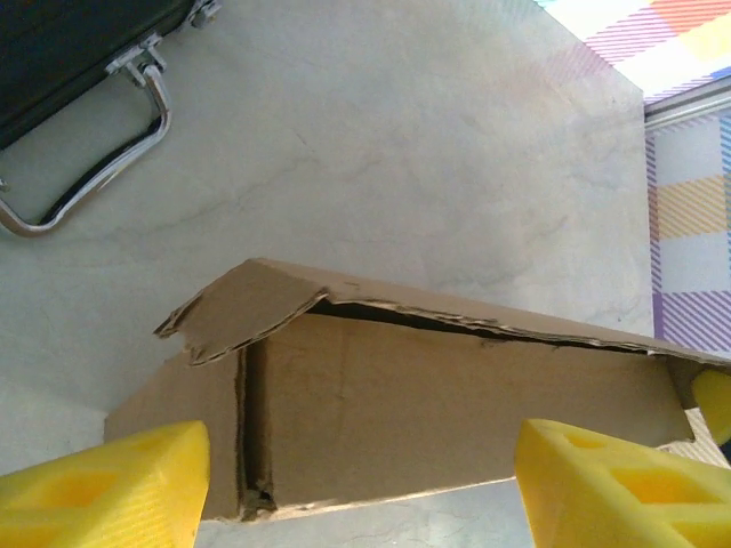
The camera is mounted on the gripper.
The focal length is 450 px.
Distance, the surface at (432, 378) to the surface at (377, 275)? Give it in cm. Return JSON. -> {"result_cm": 19.5}
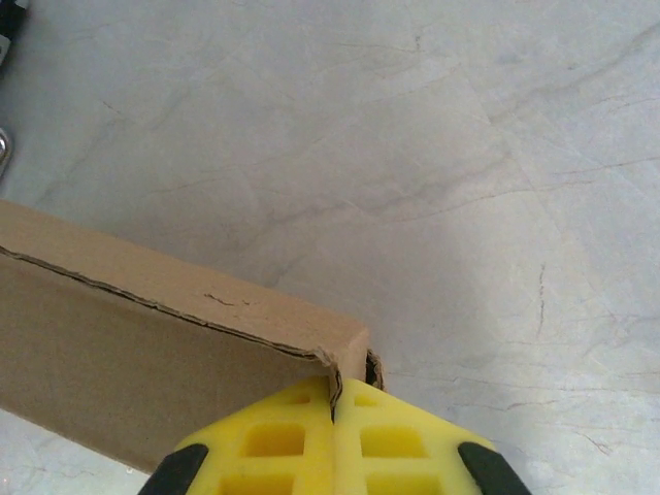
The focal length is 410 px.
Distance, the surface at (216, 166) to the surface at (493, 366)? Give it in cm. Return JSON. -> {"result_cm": 22.2}
